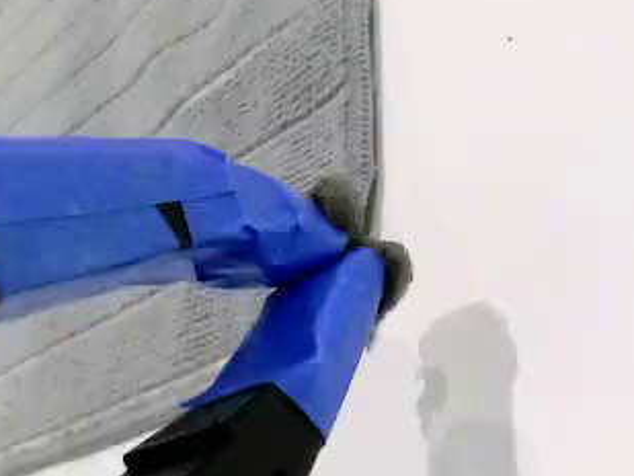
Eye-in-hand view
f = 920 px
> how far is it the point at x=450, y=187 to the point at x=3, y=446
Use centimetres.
The distance of the point at x=450, y=187 from the point at x=3, y=446 is about 18.4cm.
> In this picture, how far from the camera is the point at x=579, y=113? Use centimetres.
The camera sees the point at x=579, y=113 at a depth of 15.5cm.
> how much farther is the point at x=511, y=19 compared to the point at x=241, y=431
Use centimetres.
The distance from the camera to the point at x=511, y=19 minus the distance to the point at x=241, y=431 comes out to 7.7cm.
